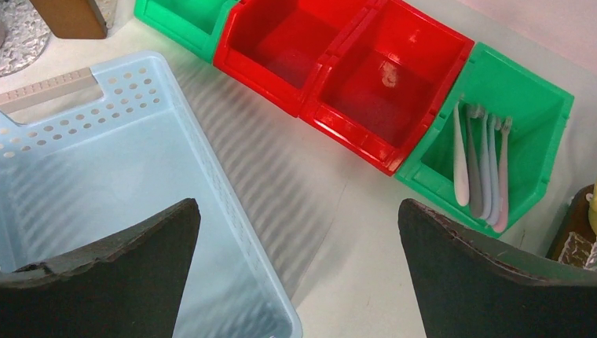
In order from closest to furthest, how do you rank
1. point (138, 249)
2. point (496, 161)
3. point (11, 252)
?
point (138, 249) < point (11, 252) < point (496, 161)

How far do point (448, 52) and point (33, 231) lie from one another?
0.480 meters

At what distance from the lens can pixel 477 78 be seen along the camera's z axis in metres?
0.402

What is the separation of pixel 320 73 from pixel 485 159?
0.656ft

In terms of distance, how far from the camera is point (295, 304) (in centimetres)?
32.2

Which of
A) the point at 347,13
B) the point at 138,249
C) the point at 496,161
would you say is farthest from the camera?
the point at 347,13

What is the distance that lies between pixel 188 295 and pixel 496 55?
0.409 meters

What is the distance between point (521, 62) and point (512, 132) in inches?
5.93

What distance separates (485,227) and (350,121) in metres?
0.173

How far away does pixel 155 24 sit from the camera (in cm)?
40.1

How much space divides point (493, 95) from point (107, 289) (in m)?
0.448

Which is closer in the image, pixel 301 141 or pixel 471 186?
pixel 471 186

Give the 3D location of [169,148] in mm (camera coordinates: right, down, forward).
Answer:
(-141, -23, 369)

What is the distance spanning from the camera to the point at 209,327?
1.001ft

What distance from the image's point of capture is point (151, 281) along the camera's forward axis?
10.3cm

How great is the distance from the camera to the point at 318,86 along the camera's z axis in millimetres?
352

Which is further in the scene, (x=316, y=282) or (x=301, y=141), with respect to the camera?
(x=301, y=141)

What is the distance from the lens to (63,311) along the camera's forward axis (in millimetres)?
65

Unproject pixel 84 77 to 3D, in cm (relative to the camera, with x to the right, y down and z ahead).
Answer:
(-19.3, -8.3, 30.2)

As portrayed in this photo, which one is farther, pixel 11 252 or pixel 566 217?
pixel 566 217

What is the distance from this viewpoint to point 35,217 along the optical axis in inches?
12.78

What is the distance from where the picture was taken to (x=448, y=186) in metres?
0.339

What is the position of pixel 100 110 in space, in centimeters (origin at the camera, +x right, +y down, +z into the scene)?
(-20.1, -5.9, 34.1)
